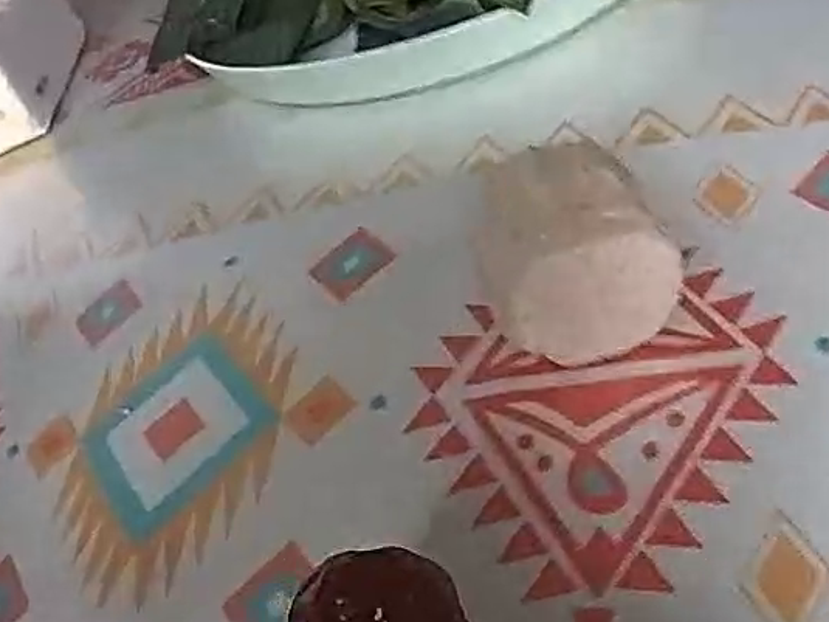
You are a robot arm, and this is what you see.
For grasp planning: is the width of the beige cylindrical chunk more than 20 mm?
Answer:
yes
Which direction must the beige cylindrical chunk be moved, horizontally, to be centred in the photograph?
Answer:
left
